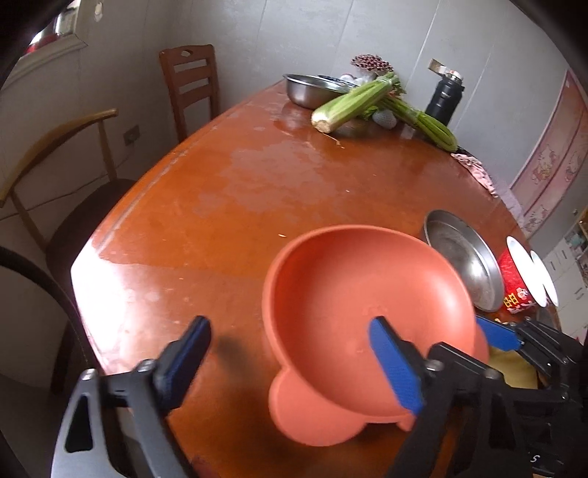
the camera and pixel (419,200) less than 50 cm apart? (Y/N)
Y
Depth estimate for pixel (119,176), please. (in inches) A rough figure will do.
Depth: 31 in.
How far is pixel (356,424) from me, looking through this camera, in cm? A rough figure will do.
Approximately 8 cm.
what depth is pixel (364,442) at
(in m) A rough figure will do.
I'd estimate 0.10 m.
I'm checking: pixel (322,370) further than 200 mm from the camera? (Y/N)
N
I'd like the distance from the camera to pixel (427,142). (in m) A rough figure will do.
The depth is 0.54 m.
